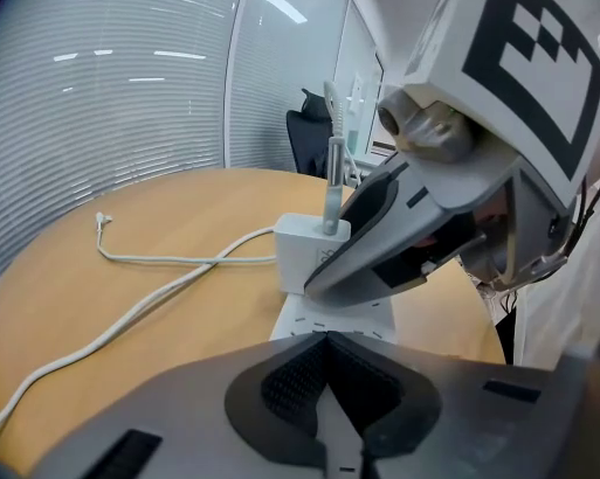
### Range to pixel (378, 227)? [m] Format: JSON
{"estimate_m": 0.099}

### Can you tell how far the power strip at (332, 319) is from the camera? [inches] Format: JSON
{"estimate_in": 4.6}

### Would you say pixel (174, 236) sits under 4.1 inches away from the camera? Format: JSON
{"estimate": false}

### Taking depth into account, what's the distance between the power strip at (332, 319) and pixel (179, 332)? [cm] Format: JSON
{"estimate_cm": 12.1}

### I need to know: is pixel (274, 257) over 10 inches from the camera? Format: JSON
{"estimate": false}

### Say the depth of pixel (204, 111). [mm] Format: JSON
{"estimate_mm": 634}

